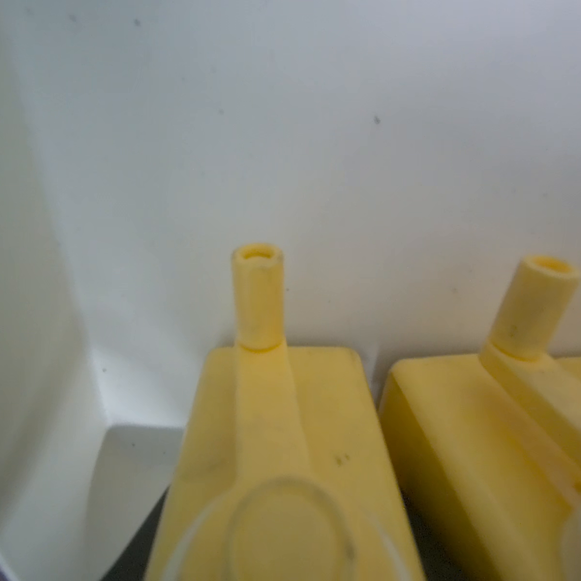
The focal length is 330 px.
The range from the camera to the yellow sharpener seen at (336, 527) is 49 mm.
